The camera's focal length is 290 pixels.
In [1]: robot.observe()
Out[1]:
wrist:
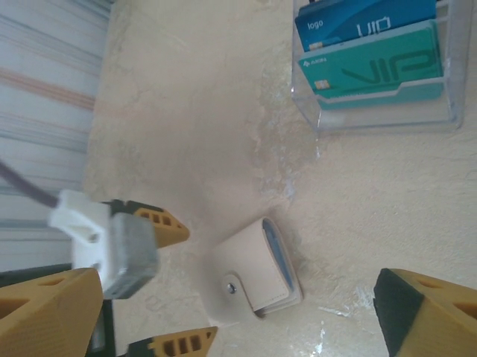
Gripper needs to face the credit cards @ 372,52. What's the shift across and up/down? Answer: 8.6cm to the right; 6.0cm up.
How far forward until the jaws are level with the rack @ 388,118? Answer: About 14.9cm.
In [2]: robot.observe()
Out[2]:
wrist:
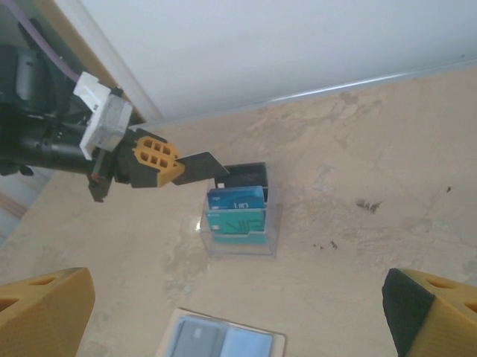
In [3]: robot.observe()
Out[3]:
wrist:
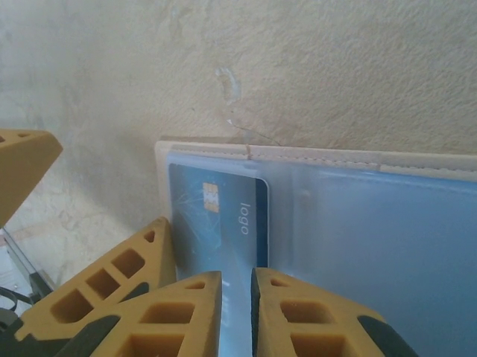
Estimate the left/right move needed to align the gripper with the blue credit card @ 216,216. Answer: 0.9cm to the left.
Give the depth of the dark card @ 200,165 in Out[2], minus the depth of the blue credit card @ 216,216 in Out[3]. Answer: 24.7cm.
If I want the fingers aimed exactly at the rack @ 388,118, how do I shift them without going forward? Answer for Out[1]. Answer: 11.1cm to the right; 1.3cm up.
